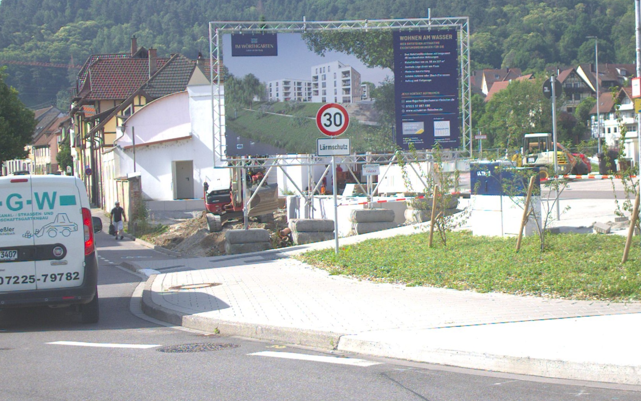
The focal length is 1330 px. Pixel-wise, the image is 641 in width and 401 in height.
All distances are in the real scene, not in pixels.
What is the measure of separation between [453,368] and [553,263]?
6.16 m

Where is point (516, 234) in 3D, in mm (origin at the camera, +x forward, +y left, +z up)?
(22649, -3344, -578)

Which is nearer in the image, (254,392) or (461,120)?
(254,392)

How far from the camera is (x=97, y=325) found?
15754mm

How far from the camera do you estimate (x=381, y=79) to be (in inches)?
1319

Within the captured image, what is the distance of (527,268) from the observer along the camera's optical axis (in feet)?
54.2

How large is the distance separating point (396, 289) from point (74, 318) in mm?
4153

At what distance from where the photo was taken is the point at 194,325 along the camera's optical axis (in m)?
15.4

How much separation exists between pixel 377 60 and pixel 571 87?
8.85 metres

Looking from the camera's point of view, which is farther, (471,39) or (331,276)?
(471,39)

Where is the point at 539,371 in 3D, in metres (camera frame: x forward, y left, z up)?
(10.16, -1.67, -1.30)

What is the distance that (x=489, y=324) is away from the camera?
12491 mm

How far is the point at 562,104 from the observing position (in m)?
25.1

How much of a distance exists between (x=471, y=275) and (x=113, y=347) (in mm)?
4849

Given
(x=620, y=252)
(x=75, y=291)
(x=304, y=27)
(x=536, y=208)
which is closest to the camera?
(x=75, y=291)

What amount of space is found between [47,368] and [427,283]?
578cm

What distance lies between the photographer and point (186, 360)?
38.7 ft

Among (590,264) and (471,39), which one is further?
(471,39)

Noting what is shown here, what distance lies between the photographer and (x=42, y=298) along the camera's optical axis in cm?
1524

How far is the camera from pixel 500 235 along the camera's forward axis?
75.1 feet

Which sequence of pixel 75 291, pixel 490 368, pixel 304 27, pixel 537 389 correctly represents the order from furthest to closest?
pixel 304 27 → pixel 75 291 → pixel 490 368 → pixel 537 389

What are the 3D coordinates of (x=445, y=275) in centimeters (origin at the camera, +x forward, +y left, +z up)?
(1633, -153, -91)

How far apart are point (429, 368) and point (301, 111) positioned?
22.7 meters
